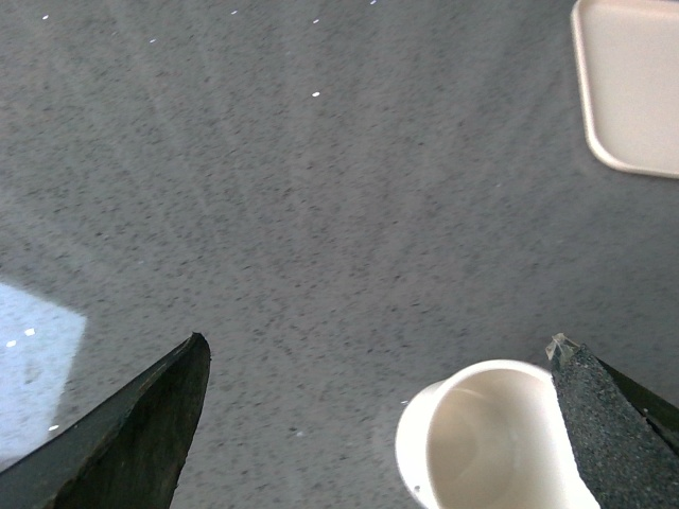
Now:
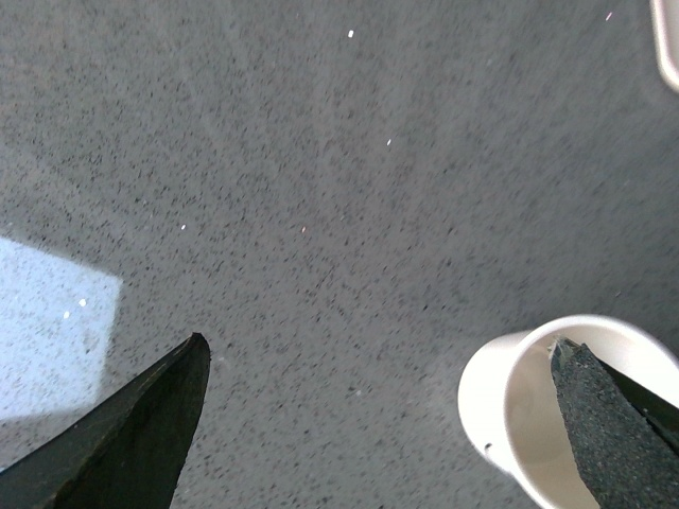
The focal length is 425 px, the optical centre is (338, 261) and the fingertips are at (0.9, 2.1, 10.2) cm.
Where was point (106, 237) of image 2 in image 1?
[63, 268]
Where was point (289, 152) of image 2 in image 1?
[249, 197]
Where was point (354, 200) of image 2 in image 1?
[308, 245]
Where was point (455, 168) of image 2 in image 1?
[405, 220]
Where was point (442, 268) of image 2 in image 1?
[388, 313]
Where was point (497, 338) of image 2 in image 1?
[434, 383]
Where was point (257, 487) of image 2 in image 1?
out of view
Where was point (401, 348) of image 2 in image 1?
[344, 390]
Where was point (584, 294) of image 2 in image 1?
[520, 343]
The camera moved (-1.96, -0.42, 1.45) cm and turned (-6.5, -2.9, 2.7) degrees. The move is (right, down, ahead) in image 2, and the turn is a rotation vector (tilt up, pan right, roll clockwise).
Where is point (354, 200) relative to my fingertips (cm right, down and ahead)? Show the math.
Same point in image 1: (308, 245)
Lens distortion: small
Corrected for the turn = (308, 245) rotated by (6.5, 2.9, -2.7) degrees = (328, 197)
Disparity in x = 328 - 354 = -26 px
Pixels from centre = 328 - 338 = -10 px
Depth = (focal length × move right - pixels from centre × move ahead) / disparity = (425 × (-1.96) - (-10) × 1.45) / (-26) = (-833 - (-14.5)) / (-26) = -818.5 / (-26) = 31.5 cm
Right of the camera = (x - centre x) × depth / focal length = (354 - 338) × 31.5 / 425 = 1.2 cm
Down from the camera = (y - centre y) × depth / focal length = (200 - 261) × 31.5 / 425 = -4.5 cm
Offset = (right, down, depth) - fingertips = (1.2, -4.5, 31.5) - (0.9, 2.1, 10.2) = (0.3, -6.6, 21.3) cm
Is that point where the fingertips would close? no
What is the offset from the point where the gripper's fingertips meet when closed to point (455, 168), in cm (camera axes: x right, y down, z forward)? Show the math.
Same point in image 1: (405, 220)
Lens distortion: small
Corrected for the turn = (405, 220) rotated by (6.5, 2.9, -2.7) degrees = (425, 166)
Disparity in x = 425 - 455 = -30 px
Pixels from centre = 425 - 338 = 87 px
Depth = (focal length × move right - pixels from centre × move ahead) / disparity = (425 × (-1.96) - 87 × 1.45) / (-30) = (-833 - 126.15) / (-30) = -959.15 / (-30) = 32.0 cm
Right of the camera = (x - centre x) × depth / focal length = (455 - 338) × 32.0 / 425 = 8.8 cm
Down from the camera = (y - centre y) × depth / focal length = (168 - 261) × 32.0 / 425 = -7.0 cm
Offset = (right, down, depth) - fingertips = (8.8, -7.0, 32.0) - (0.9, 2.1, 10.2) = (7.9, -9.1, 21.8) cm
Is that point where the fingertips would close? no
